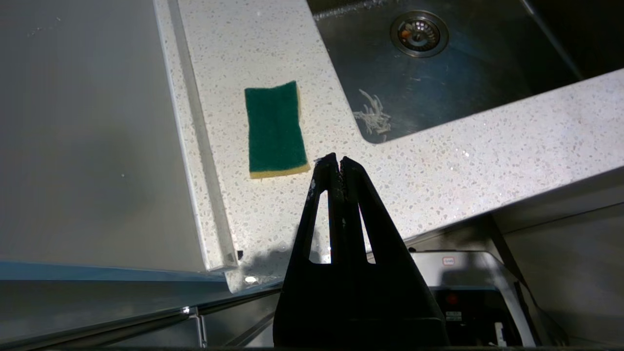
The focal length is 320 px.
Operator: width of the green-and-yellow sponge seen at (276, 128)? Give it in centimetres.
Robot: Approximately 5.4cm.
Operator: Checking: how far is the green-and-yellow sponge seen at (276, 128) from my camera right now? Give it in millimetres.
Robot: The depth is 331mm.
